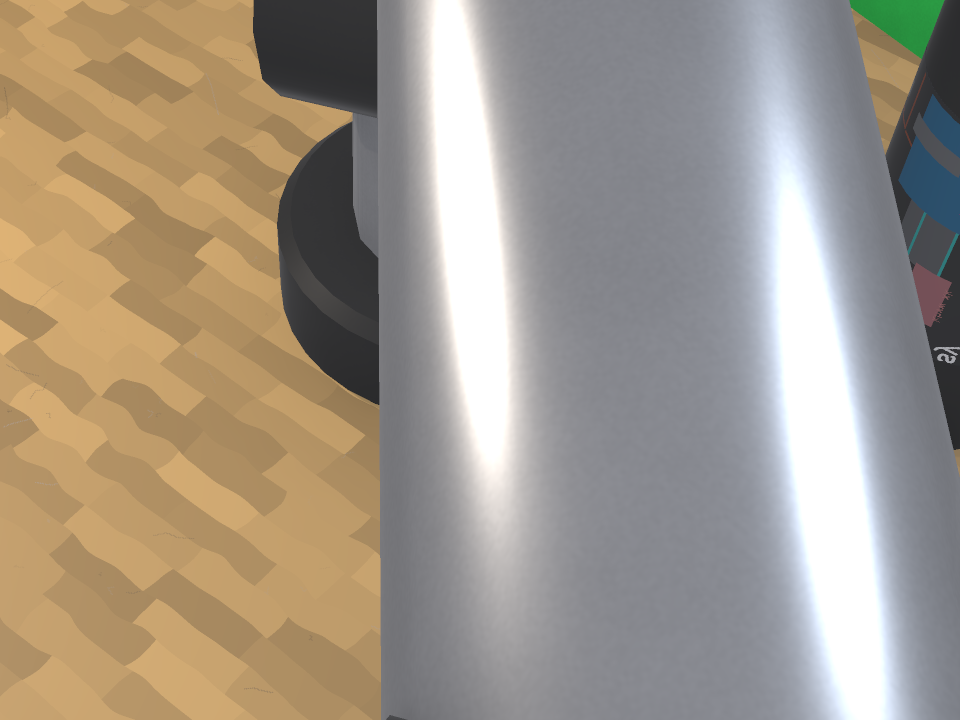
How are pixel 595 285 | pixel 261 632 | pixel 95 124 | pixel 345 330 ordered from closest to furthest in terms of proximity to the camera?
pixel 595 285 < pixel 261 632 < pixel 345 330 < pixel 95 124

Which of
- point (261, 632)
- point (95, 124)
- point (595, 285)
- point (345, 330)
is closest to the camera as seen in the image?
point (595, 285)

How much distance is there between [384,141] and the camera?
182 mm

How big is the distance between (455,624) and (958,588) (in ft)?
0.154

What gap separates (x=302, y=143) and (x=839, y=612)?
39.1cm

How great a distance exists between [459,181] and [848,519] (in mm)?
56

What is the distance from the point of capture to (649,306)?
0.139m

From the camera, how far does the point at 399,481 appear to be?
15.3 cm

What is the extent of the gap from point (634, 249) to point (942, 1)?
42.5 centimetres

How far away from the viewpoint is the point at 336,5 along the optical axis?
33.4cm

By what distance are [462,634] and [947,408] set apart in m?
0.309

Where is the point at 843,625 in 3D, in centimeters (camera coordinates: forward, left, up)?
(12.4, -3.1, -2.3)

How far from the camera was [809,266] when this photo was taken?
0.477 ft

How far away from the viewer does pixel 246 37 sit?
526mm

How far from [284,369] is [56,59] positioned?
162 millimetres

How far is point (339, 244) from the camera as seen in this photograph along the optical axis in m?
0.418

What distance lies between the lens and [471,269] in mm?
152

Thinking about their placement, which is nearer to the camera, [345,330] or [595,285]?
[595,285]

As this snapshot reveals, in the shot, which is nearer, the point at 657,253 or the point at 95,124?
the point at 657,253

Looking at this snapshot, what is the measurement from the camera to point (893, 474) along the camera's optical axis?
0.449 feet

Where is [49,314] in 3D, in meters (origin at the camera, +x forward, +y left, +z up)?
(0.440, 0.129, 0.014)

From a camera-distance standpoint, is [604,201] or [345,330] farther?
[345,330]

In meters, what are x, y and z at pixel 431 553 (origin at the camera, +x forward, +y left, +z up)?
(0.141, 0.005, -0.019)
